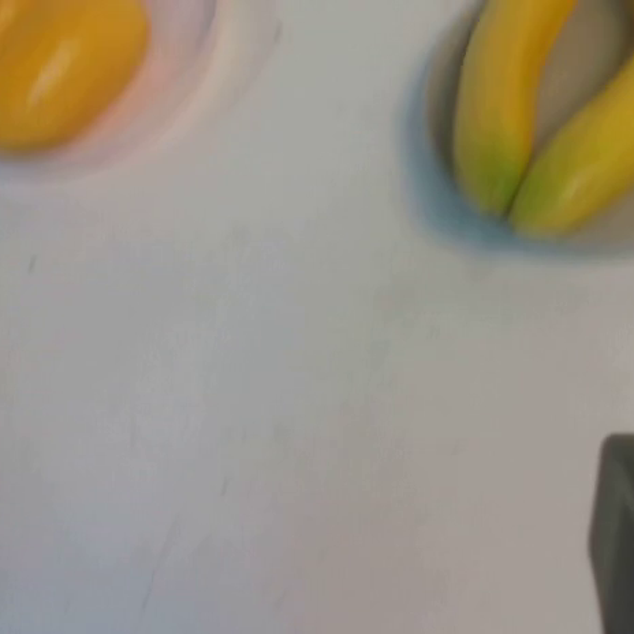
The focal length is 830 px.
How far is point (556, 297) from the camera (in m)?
0.376
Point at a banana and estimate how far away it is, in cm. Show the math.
Pixel: (514, 37)
Opposite edges: (459, 85), (535, 108)
Span in the image = √((535 - 459)² + (108 - 85)²) = 79 px
Real span ≈ 3.8 cm
Depth = focal length · real span / span in the image = 830 · 3.8 / 79 = 39.9 cm
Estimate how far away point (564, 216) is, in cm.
35.5
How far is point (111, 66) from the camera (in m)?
0.474
